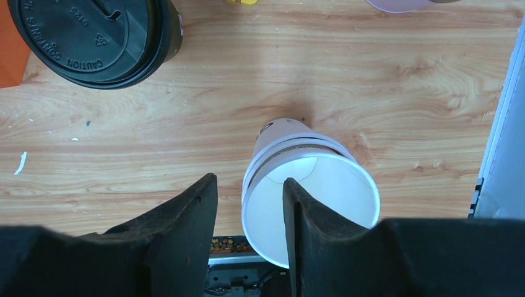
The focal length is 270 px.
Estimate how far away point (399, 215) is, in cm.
34.6
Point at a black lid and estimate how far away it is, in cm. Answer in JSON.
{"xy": [99, 39], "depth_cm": 15.4}
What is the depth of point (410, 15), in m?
0.27
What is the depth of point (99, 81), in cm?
16.2
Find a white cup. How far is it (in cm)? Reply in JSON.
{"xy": [298, 154], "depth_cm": 16.3}
